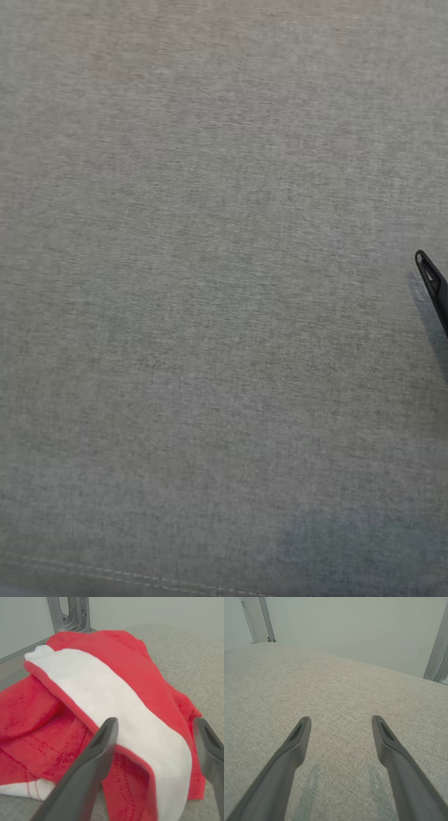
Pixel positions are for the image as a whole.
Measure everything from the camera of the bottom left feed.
What's farther from the viewpoint: the surface at (82,604) or the surface at (26,614)?
the surface at (82,604)
Compared with the surface at (133,727), is the surface at (19,629) farther from the camera?
yep
Depth reading at the surface at (120,662)?
approx. 5.8 inches
dist the surface at (205,745) to the surface at (19,629)?
approx. 29.4 inches
